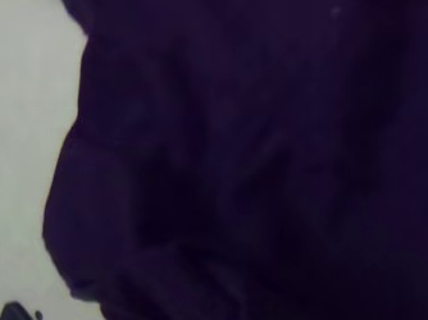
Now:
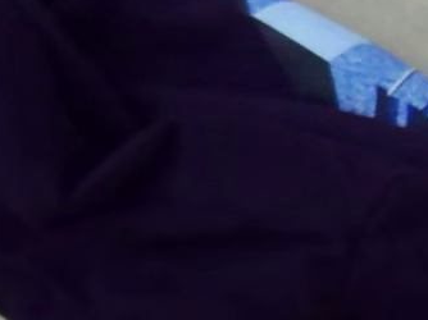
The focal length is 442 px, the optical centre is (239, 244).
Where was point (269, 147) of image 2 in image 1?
out of view
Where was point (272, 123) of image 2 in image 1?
out of view
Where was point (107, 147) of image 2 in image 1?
out of view
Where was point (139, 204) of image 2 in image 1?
out of view
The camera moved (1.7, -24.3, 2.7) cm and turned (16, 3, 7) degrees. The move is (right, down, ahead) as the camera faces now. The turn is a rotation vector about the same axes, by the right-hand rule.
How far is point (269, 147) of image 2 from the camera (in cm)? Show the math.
Same point in image 1: out of view, so can't triangulate
Depth ≈ 11.9 cm
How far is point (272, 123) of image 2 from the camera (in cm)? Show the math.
Same point in image 1: out of view, so can't triangulate
Depth ≈ 11.9 cm
